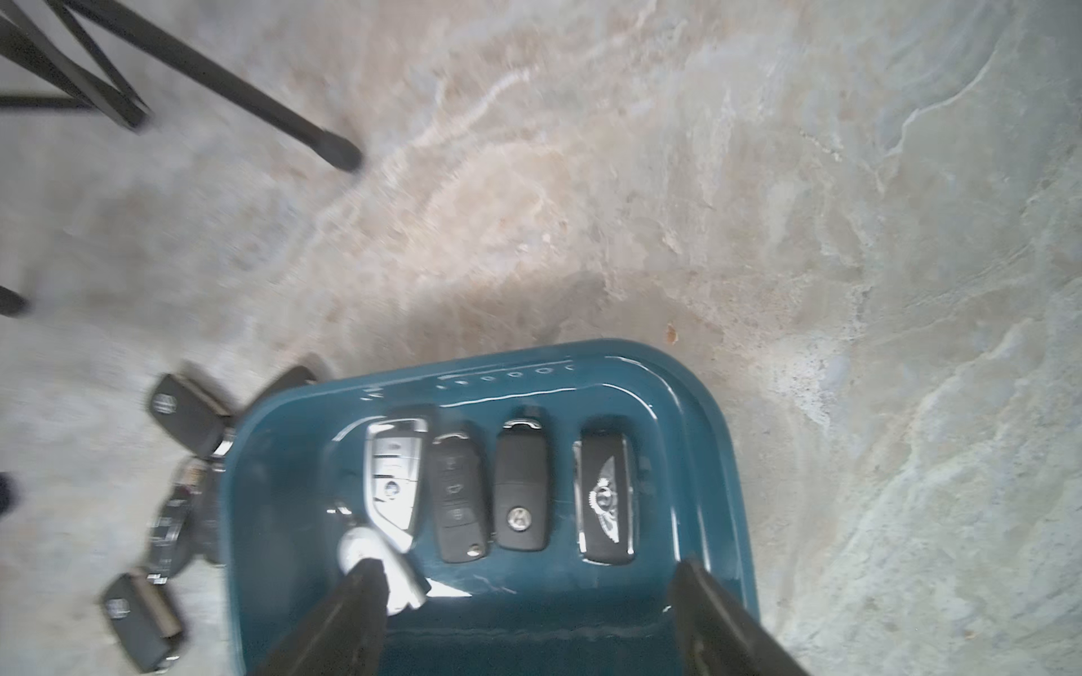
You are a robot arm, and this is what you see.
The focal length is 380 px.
**Question:** Find the true width of the car key at x=520, y=496.
**Answer:** 1.3 in

**Question:** Q: distance between the car key at x=520, y=496 and the desk at x=760, y=176?
**Answer:** 8.7 in

